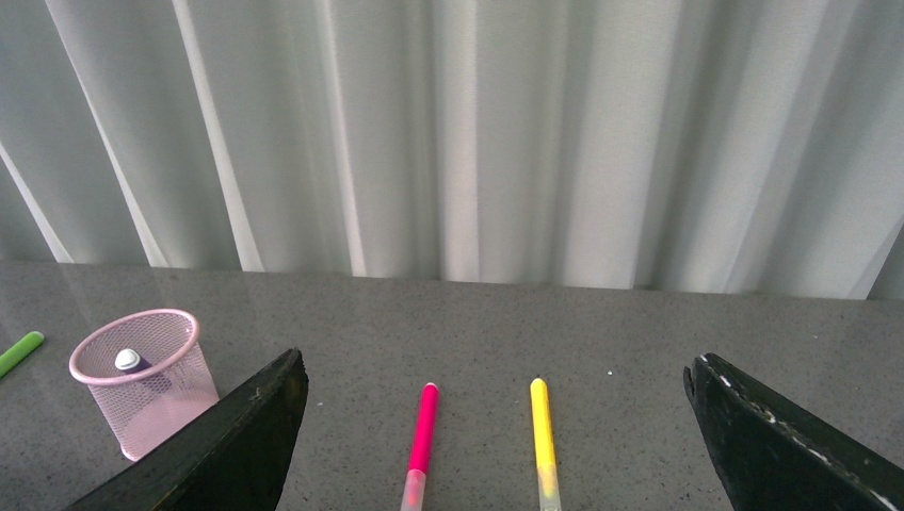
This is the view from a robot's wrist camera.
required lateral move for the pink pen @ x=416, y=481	left
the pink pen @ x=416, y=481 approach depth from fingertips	12.7 centimeters
